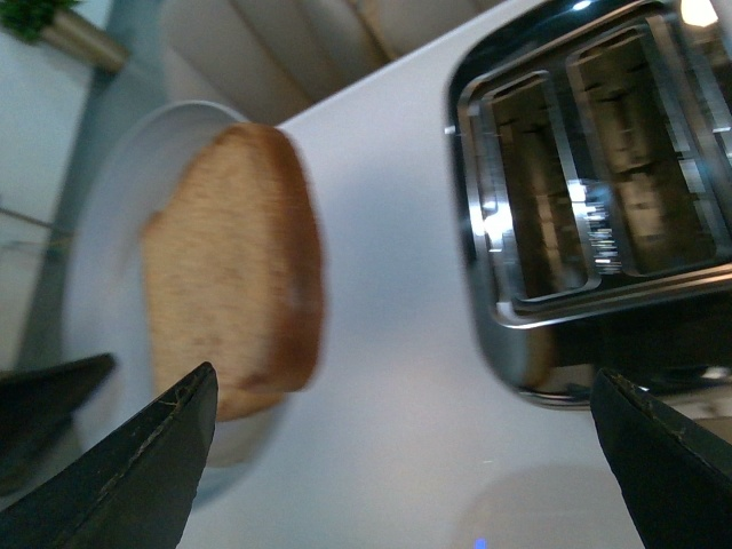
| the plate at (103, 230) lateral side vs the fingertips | Left. |
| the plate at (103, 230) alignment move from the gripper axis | Left by 174 mm, down by 46 mm. |
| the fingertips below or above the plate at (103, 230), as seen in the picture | Below. |
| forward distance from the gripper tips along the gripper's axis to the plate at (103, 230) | 186 mm. |
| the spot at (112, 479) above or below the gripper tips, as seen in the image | Below. |
